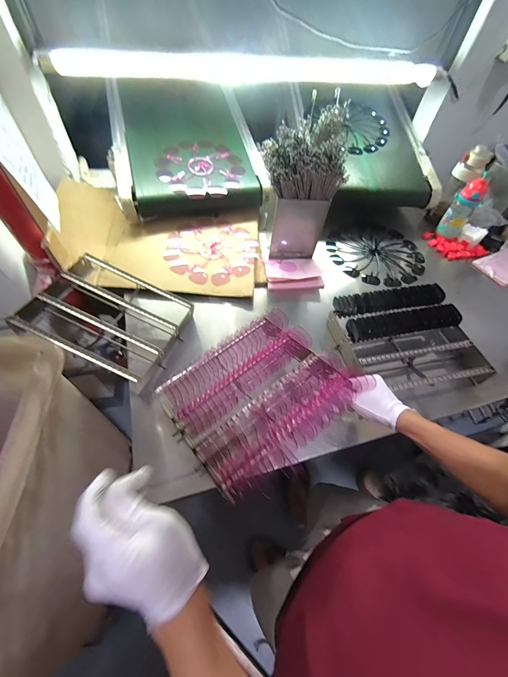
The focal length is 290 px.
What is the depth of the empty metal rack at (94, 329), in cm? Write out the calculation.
Edges: (8, 323), (192, 306)
Actual span ~ 44.4 cm
Apparent span = sqrt((192 - 8)**2 + (323 - 306)**2) = 185 px
Depth = focal length * actual span / apparent span = 290 * 44.4 / 185 = 69.6 cm
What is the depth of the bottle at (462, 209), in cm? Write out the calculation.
Edges: (486, 171), (440, 236)
Actual span ~ 27.2 cm
Apparent span = sqrt((486 - 440)**2 + (236 - 171)**2) = 80 px
Depth = focal length * actual span / apparent span = 290 * 27.2 / 80 = 98.6 cm
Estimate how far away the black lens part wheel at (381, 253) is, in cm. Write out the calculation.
Edges: (329, 257), (424, 257)
Actual span ~ 32.7 cm
Apparent span = 424 - 329 = 95 px
Depth = focal length * actual span / apparent span = 290 * 32.7 / 95 = 99.8 cm
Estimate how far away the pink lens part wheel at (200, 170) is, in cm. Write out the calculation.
Edges: (156, 172), (245, 168)
Actual span ~ 29.8 cm
Apparent span = sqrt((245 - 156)**2 + (172 - 168)**2) = 89 px
Depth = focal length * actual span / apparent span = 290 * 29.8 / 89 = 97.1 cm
